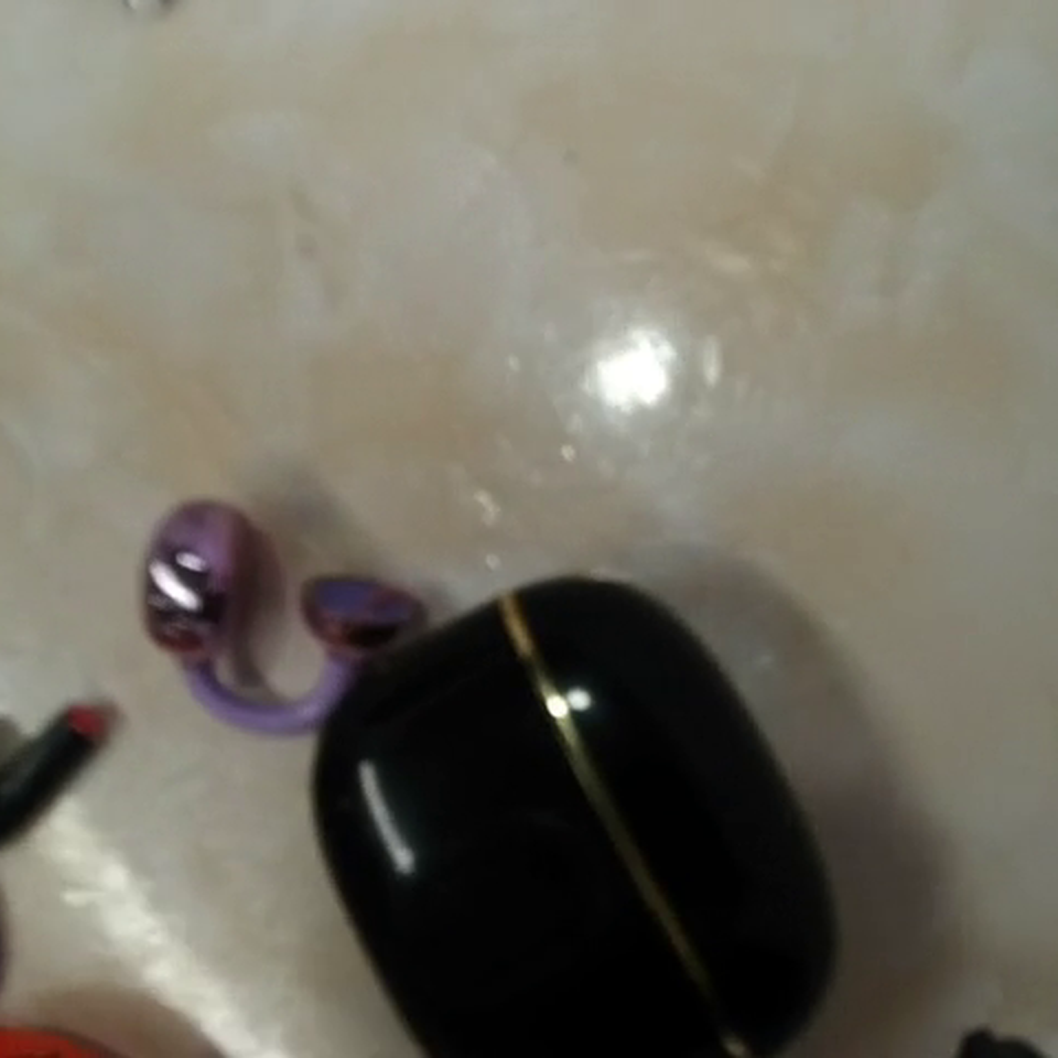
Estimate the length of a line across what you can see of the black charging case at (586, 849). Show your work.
True size ≈ 4.3 cm
Opposite edges: (372, 955), (772, 759)
Apparent size = √((772 - 372)² + (955 - 759)²) = 445 px
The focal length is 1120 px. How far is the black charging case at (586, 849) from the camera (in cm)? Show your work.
Depth = focal length × true size / apparent size = 1120 × 4.3 / 445 = 10.8 cm
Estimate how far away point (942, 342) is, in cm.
12.2
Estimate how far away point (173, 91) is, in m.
0.143
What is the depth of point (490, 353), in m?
0.131
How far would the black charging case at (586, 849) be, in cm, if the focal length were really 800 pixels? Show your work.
Depth = focal length × true size / apparent size = 800 × 4.3 / 445 = 7.7 cm
